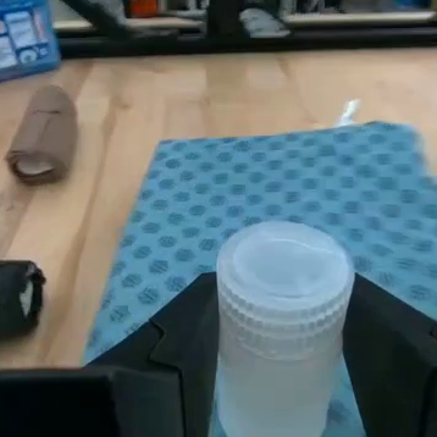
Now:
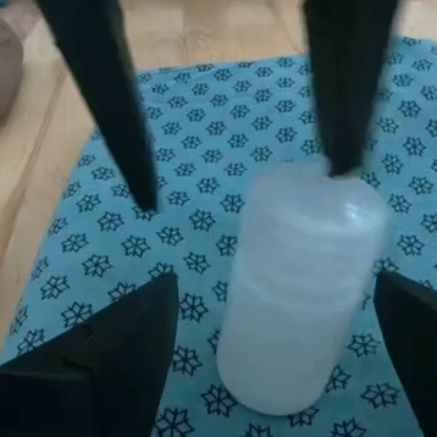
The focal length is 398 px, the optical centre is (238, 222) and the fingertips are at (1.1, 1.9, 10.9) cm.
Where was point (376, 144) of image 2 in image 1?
[362, 208]
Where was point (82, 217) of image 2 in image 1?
[137, 262]
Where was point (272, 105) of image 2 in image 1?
[282, 173]
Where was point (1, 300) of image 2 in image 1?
[75, 325]
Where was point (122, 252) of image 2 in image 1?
[167, 288]
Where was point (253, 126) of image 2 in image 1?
[266, 189]
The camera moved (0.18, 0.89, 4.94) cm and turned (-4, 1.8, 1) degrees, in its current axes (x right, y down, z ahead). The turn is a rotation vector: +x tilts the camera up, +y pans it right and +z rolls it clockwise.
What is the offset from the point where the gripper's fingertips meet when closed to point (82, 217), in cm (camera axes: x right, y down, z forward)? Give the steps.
Same point in image 1: (137, 262)
Lens distortion: small
With the camera's turn undone = (137, 262) rotated by (4, -1.8, -1) degrees = (125, 236)
Disparity in x = 125 − 82 = 43 px
Pixels from centre = 125 − 238 = -113 px
Depth = (focal length × move right − pixels from centre × move ahead) ÷ disparity = (398 × 0.18 − (-113) × 4.94) ÷ 43 = (71.64 − (-558.22)) ÷ 43 = 629.86 ÷ 43 = 14.6 cm
Right of the camera = (x − centre x) × depth ÷ focal length = (82 − 238) × 14.6 ÷ 398 = -5.7 cm
Down from the camera = (y − centre y) × depth ÷ focal length = (217 − 222) × 14.6 ÷ 398 = -0.2 cm
From the fingertips = (right, down, depth) − fingertips = (-5.7, -0.2, 14.6) − (1.1, 1.9, 10.9) = (-6.8, -2.1, 3.7) cm
Is that point where the fingertips would close? no
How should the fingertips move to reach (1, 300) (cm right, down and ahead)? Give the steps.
Same point in image 1: (75, 325)
Lens distortion: small
With the camera's turn undone = (75, 325) rotated by (4, -1.8, -1) degrees = (65, 300)
Disparity in x = 65 − 1 = 64 px
Pixels from centre = 65 − 238 = -173 px
Depth = (focal length × move right − pixels from centre × move ahead) ÷ disparity = (398 × 0.18 − (-173) × 4.94) ÷ 64 = (71.64 − (-854.62)) ÷ 64 = 926.26 ÷ 64 = 14.5 cm
Right of the camera = (x − centre x) × depth ÷ focal length = (1 − 238) × 14.5 ÷ 398 = -8.6 cm
Down from the camera = (y − centre y) × depth ÷ focal length = (300 − 222) × 14.5 ÷ 398 = 2.8 cm
From the fingertips = (right, down, depth) − fingertips = (-8.6, 2.8, 14.5) − (1.1, 1.9, 10.9) = (-9.7, 0.9, 3.6) cm
Is that point where the fingertips would close? no
